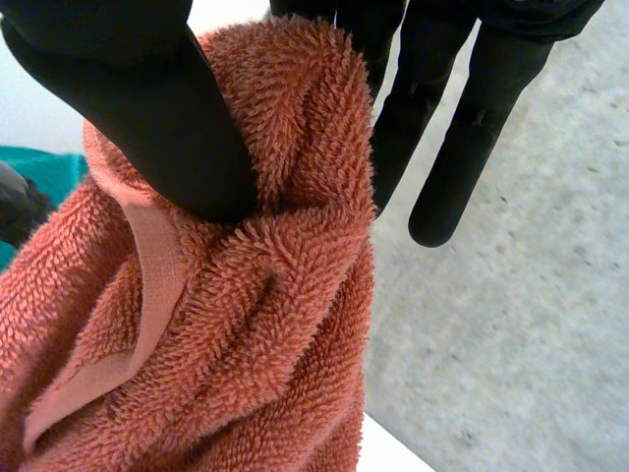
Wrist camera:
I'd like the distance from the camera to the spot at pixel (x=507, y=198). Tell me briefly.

Roughly 0.607 meters.

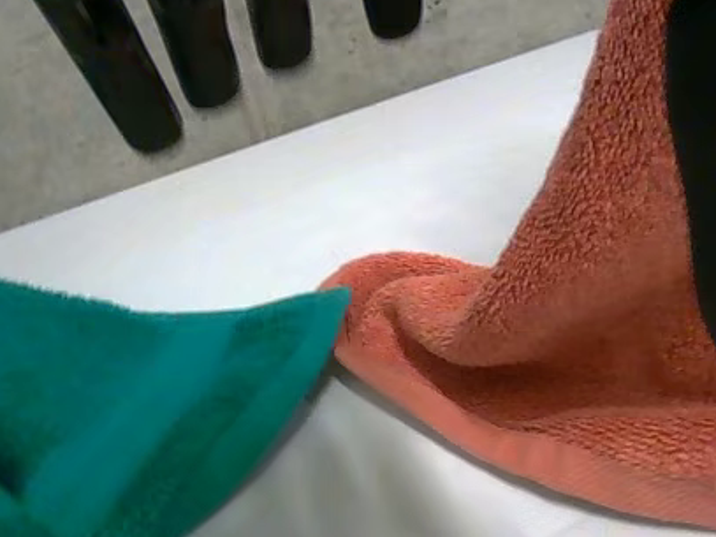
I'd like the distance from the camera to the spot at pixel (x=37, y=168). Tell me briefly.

Roughly 0.619 meters.

